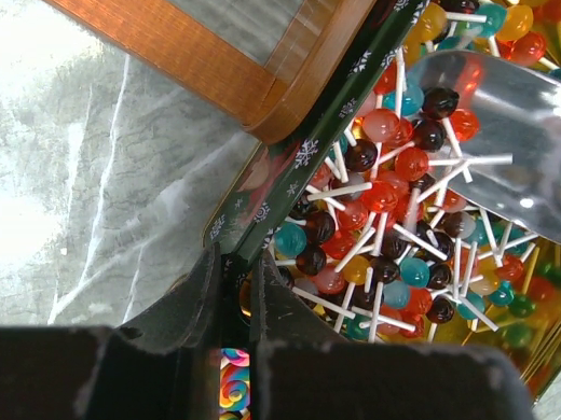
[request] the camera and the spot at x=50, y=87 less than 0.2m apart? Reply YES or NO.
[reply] YES
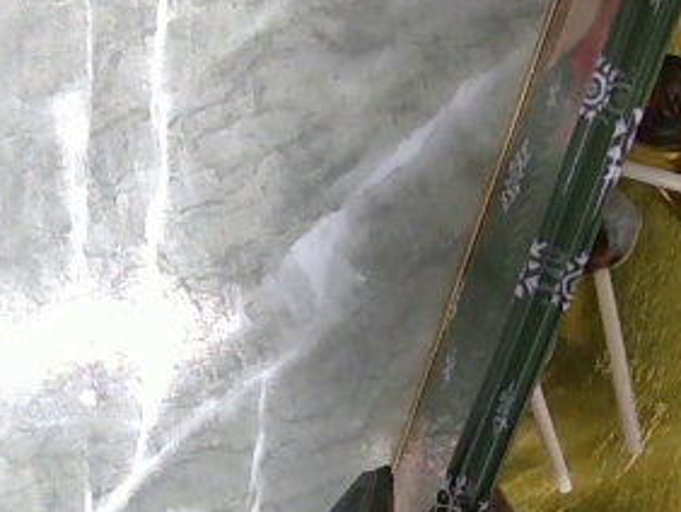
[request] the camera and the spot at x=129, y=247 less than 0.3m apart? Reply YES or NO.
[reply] YES
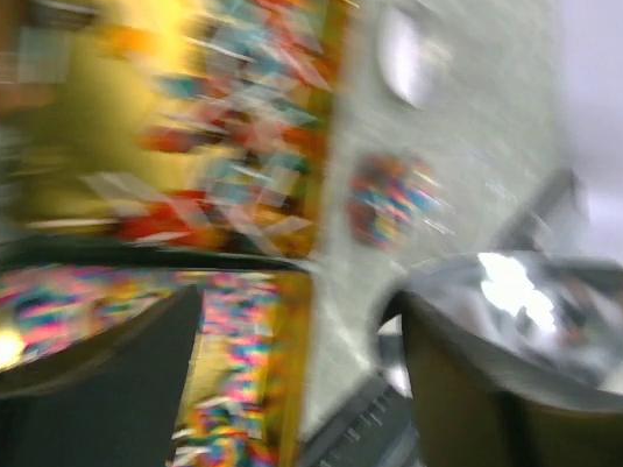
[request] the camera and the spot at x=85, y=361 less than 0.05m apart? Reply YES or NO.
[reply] NO
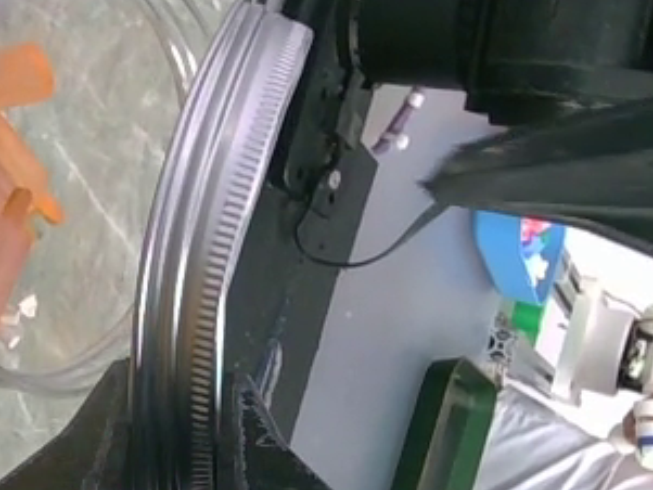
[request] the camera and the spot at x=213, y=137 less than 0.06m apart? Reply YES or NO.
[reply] NO
